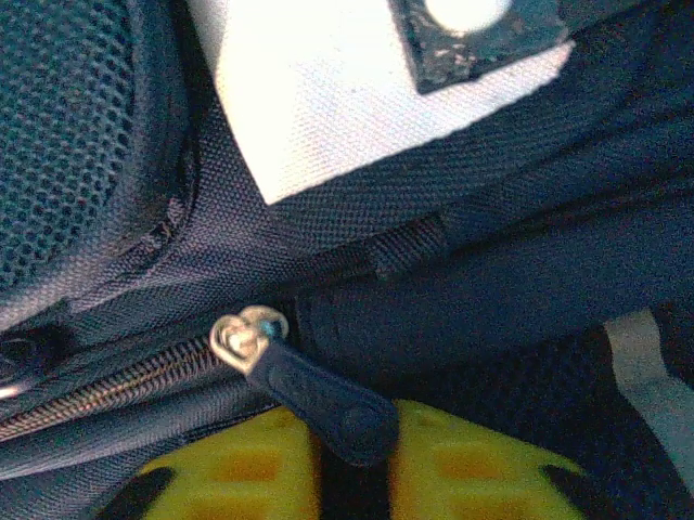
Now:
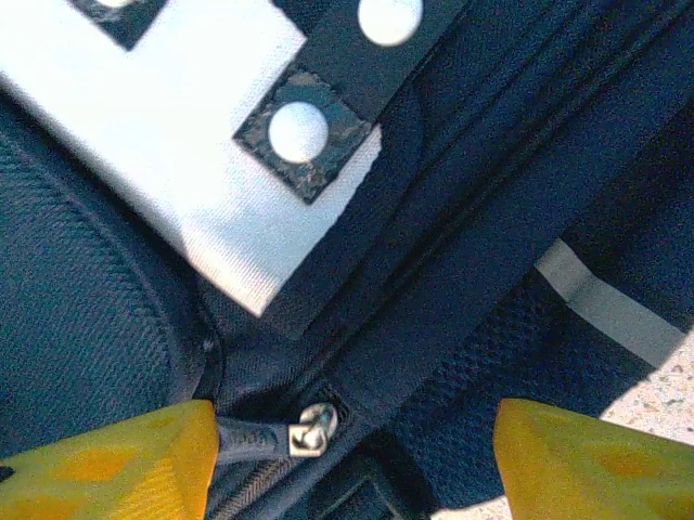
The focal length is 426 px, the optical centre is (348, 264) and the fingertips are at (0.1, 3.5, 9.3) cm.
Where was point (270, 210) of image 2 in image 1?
[367, 70]
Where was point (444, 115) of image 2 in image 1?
[660, 83]
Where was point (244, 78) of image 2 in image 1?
out of view
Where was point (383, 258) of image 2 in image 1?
[474, 217]
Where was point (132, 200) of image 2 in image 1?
out of view
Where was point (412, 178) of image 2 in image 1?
[566, 143]
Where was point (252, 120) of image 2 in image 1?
out of view
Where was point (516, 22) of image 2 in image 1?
out of view
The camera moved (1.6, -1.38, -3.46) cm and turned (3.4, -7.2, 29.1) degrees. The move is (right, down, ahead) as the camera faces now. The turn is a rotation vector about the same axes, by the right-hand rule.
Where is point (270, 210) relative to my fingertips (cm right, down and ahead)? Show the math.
Same point in image 1: (367, 70)
Lens distortion: small
With the camera's turn undone = (367, 70) rotated by (-3.4, 7.2, -29.1) degrees = (329, 101)
Parallax in y = 101 − 210 = -109 px
Pixels from centre = 101 − 264 = -163 px
Depth = (focal length × move down − pixels from centre × move ahead) ÷ parallax = (426 × (-1.38) − (-163) × (-3.46)) ÷ (-109) = (-587.88 − 563.98) ÷ (-109) = -1151.86 ÷ (-109) = 10.6 cm
Right of the camera = (x − centre x) × depth ÷ focal length = (270 − 348) × 10.6 ÷ 426 = -1.9 cm
Down from the camera = (y − centre y) × depth ÷ focal length = (210 − 264) × 10.6 ÷ 426 = -1.3 cm
Offset = (right, down, depth) − fingertips = (-1.9, -1.3, 10.6) − (0.1, 3.5, 9.3) = (-2.0, -4.8, 1.3) cm
Would the fingertips close on that exact spot? no
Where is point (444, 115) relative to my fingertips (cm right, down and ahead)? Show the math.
Same point in image 1: (660, 83)
Lens distortion: small
With the camera's turn undone = (660, 83) rotated by (-3.4, 7.2, -29.1) degrees = (601, -51)
Parallax in y = -51 − 115 = -166 px
Pixels from centre = -51 − 264 = -315 px
Depth = (focal length × move down − pixels from centre × move ahead) ÷ parallax = (426 × (-1.38) − (-315) × (-3.46)) ÷ (-166) = (-587.88 − 1089.9) ÷ (-166) = -1677.78 ÷ (-166) = 10.1 cm
Right of the camera = (x − centre x) × depth ÷ focal length = (444 − 348) × 10.1 ÷ 426 = 2.3 cm
Down from the camera = (y − centre y) × depth ÷ focal length = (115 − 264) × 10.1 ÷ 426 = -3.5 cm
Offset = (right, down, depth) − fingertips = (2.3, -3.5, 10.1) − (0.1, 3.5, 9.3) = (2.2, -7.0, 0.8) cm
Would the fingertips close on that exact spot? no
